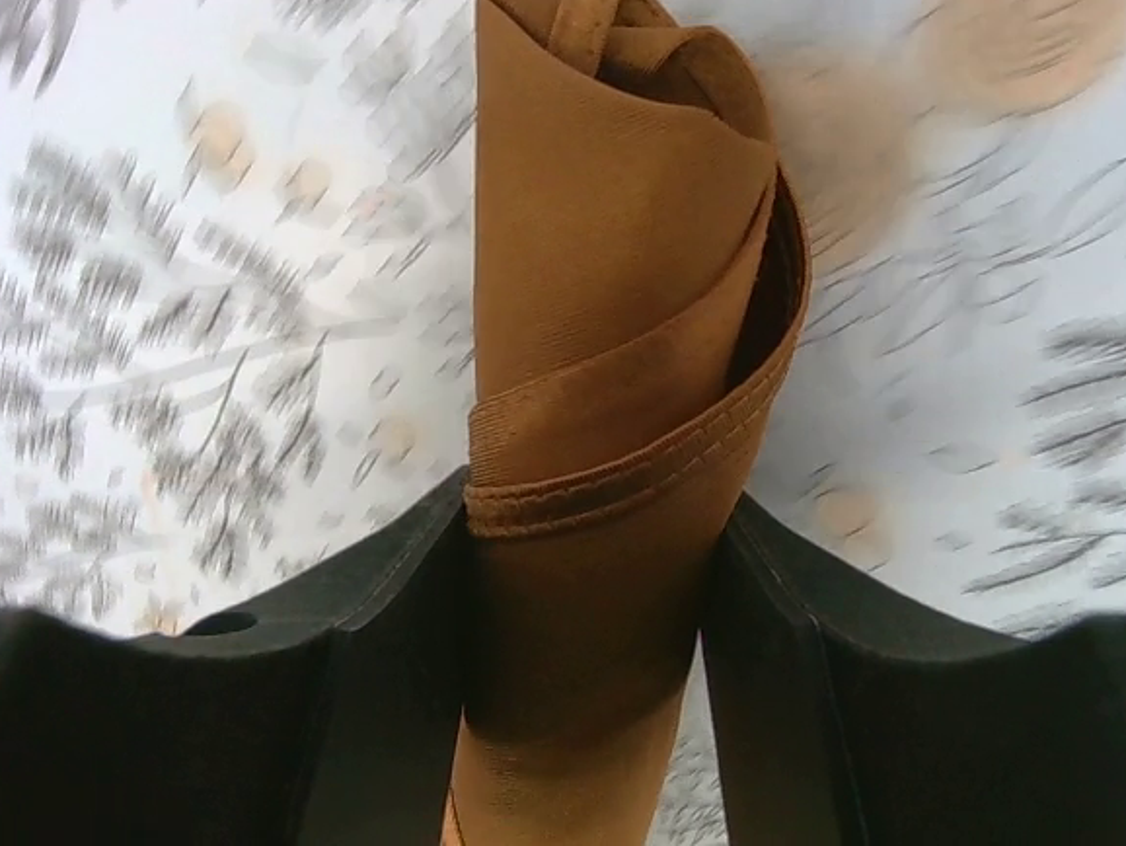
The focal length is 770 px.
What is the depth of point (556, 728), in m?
0.12
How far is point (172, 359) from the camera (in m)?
0.17
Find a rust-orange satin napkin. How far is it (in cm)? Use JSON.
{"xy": [639, 285], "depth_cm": 10.1}
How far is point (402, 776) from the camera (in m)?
0.09
